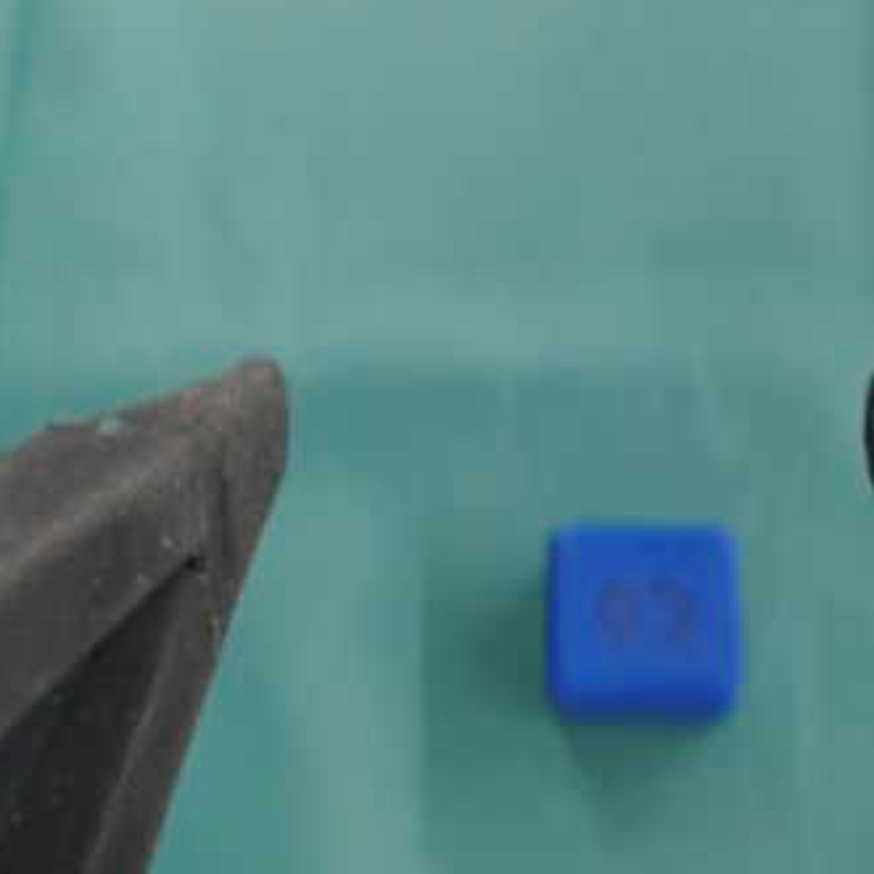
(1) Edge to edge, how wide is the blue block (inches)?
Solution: 1.5in, roughly.
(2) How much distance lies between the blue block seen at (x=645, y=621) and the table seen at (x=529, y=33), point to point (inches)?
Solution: ~6.4in
